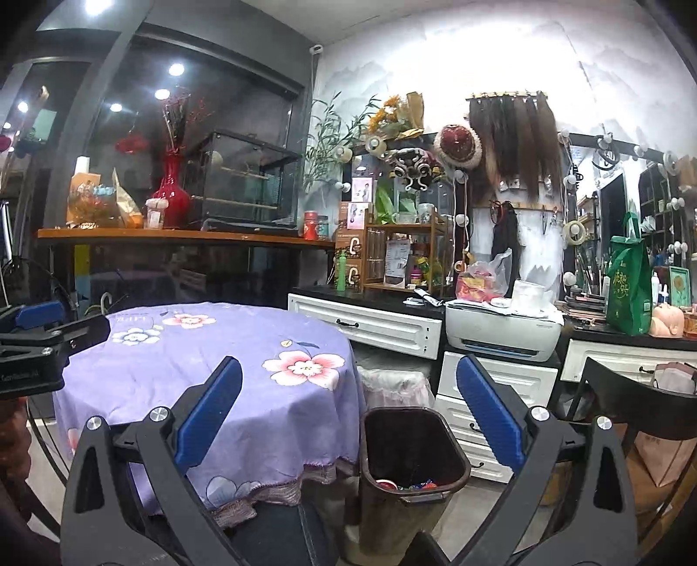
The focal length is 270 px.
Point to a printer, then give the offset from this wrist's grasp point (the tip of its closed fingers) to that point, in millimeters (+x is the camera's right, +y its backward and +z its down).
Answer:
(501, 331), offset (480, -610, 122)

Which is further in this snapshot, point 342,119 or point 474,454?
point 342,119

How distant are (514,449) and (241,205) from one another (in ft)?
4.762

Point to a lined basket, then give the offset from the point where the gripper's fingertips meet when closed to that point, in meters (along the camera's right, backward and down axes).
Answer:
(392, 385), offset (0.167, -0.840, 0.366)

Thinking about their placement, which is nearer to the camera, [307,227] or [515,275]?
[515,275]

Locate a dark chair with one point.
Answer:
[641, 405]

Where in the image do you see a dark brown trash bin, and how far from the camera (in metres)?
(410, 462), 0.623 metres

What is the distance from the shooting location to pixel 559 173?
87.2cm

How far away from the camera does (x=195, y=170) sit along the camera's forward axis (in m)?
1.187

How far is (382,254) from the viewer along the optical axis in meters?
1.415

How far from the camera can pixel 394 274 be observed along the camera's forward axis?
1.239 metres

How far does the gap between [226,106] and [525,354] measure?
212.8cm

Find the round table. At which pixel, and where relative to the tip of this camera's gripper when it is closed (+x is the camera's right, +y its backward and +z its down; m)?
[185,355], offset (-0.333, -0.326, 0.115)

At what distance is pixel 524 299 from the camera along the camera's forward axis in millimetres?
711

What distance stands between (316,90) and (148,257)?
1903mm

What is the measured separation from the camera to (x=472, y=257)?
1.130m

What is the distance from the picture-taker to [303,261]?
189.2 centimetres

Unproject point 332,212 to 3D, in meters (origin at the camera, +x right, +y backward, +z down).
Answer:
(-0.105, -1.666, -0.440)

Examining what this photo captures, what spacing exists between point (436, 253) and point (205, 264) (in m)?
2.070

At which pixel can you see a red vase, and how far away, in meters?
[172, 192], 1.041 meters

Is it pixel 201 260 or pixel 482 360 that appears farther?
pixel 201 260

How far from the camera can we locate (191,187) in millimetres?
1178

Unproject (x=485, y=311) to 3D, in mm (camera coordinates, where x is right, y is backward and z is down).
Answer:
(431, -768, 94)
